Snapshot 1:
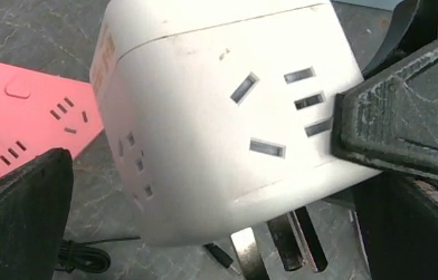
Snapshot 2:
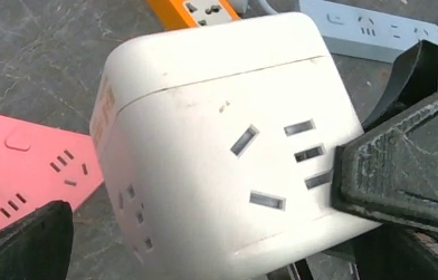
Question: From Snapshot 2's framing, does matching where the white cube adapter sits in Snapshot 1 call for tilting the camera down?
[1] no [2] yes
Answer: [2]

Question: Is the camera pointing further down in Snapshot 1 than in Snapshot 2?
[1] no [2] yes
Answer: [2]

